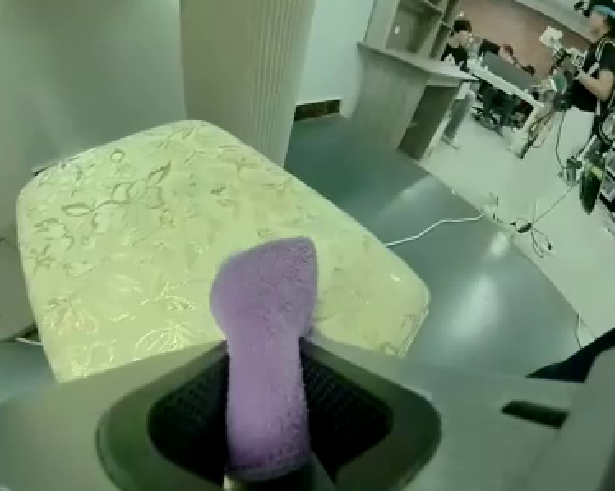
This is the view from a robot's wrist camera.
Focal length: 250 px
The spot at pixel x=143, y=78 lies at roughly 58 centimetres from the camera.
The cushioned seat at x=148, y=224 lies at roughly 16 centimetres from the camera.
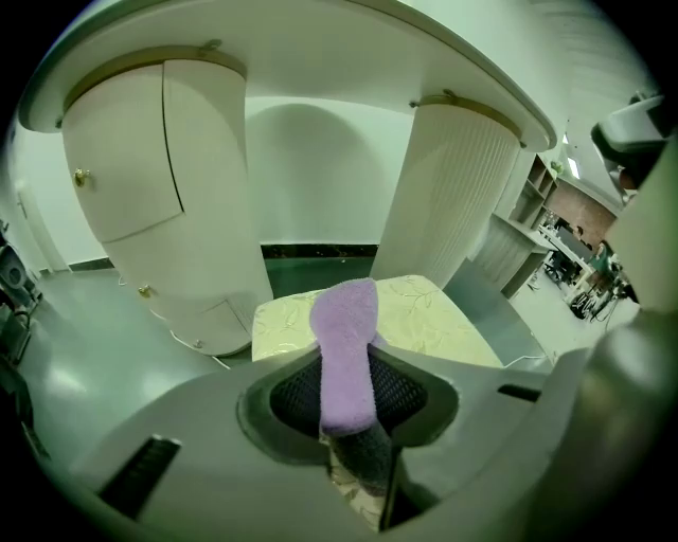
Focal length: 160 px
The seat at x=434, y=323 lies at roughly 16 centimetres from the camera.
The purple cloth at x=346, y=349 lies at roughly 9 centimetres from the camera.
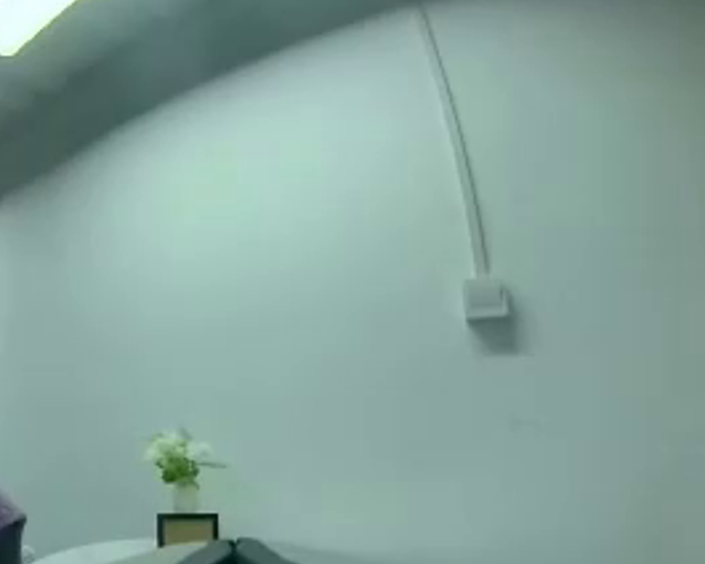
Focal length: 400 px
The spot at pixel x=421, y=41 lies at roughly 104 centimetres from the camera.
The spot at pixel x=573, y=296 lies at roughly 84 centimetres from the camera.
